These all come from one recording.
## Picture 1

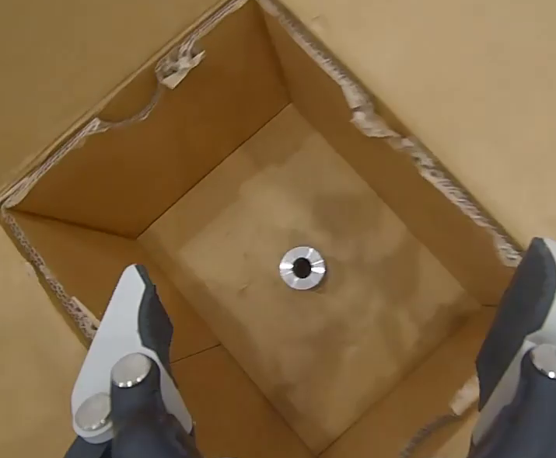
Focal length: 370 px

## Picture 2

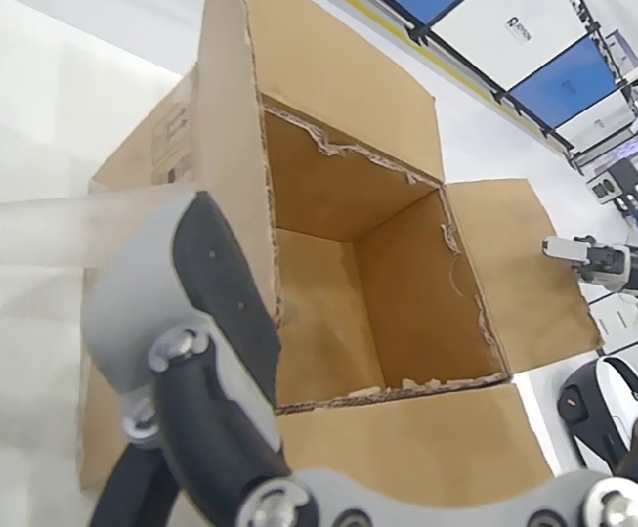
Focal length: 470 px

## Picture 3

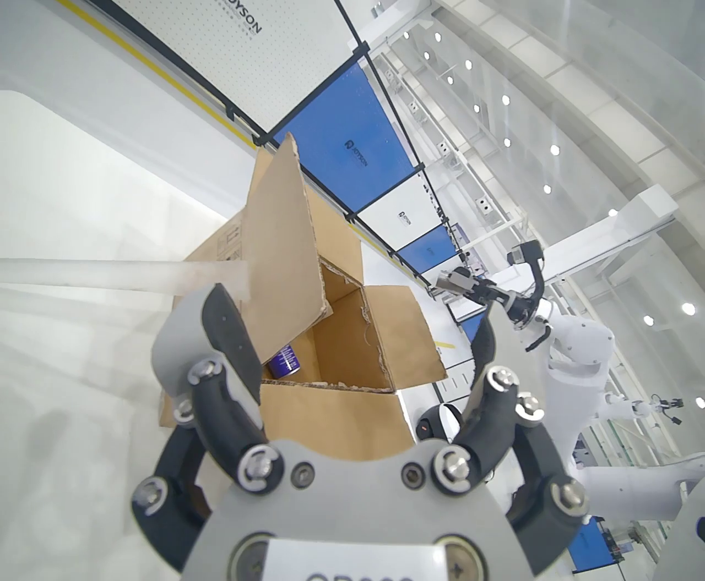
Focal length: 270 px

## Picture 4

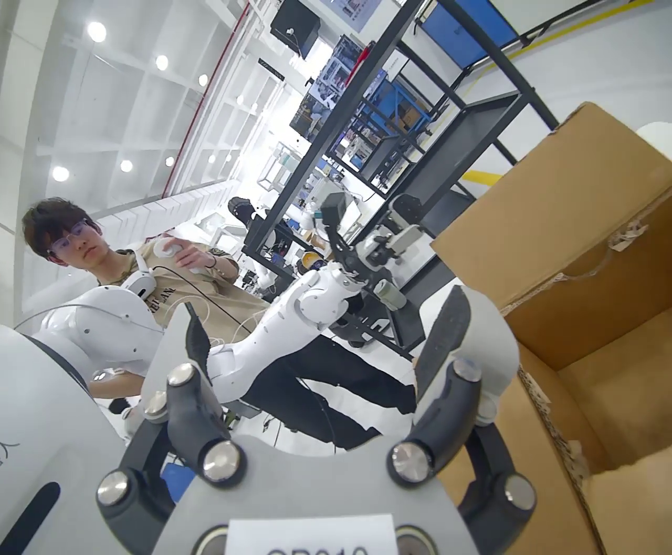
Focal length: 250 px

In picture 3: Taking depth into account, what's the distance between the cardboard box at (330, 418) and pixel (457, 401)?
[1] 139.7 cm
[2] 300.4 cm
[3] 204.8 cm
2
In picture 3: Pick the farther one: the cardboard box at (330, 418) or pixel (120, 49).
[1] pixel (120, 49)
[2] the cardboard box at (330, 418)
1
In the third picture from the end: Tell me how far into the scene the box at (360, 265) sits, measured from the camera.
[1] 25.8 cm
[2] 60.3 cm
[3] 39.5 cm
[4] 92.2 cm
2
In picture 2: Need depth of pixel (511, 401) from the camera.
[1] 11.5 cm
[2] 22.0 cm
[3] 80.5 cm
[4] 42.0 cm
4
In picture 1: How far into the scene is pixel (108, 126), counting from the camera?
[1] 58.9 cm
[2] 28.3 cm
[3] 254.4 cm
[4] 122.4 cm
2
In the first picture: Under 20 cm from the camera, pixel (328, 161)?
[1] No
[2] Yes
1
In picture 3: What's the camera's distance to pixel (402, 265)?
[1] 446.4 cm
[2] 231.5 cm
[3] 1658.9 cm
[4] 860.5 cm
1
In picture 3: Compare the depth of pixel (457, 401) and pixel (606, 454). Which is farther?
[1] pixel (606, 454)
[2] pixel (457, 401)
1
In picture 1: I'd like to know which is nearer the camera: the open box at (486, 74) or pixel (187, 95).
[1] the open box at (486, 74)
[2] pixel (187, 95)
1
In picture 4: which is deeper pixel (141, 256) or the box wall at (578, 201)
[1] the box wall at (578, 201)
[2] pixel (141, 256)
2
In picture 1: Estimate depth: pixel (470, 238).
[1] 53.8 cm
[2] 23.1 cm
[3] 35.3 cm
2
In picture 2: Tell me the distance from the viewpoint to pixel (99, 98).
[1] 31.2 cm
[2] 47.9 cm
2
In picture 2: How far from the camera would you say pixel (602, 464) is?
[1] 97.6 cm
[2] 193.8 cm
2
